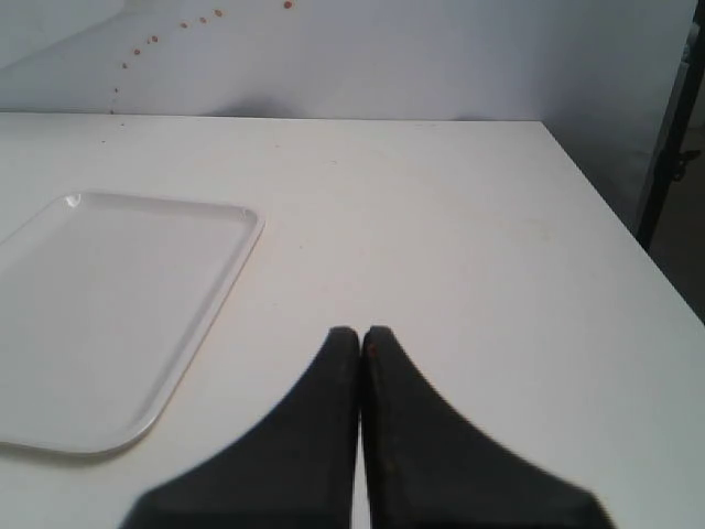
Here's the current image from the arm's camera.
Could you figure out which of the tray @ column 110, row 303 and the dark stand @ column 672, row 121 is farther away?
the dark stand

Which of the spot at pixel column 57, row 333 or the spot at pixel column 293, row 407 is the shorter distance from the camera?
the spot at pixel column 293, row 407

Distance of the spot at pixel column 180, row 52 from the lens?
about 69.4 centimetres

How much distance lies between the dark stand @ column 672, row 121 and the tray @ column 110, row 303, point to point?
about 70.3 centimetres

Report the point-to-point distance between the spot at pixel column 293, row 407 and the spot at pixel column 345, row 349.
about 2.3 centimetres

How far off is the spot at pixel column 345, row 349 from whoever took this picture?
about 10.3 centimetres

